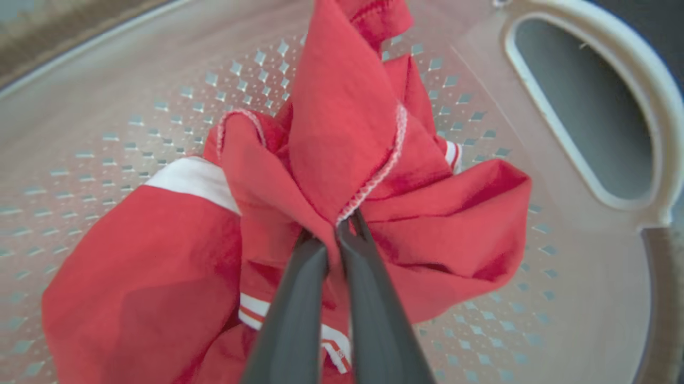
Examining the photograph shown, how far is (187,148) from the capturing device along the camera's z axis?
0.157m

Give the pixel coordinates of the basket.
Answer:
(107,107)

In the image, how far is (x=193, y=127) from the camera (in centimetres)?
14.9

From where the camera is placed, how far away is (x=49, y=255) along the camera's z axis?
0.136 metres

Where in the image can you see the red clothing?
(342, 117)

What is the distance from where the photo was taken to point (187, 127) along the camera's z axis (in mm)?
147

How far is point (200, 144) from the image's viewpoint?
161 millimetres
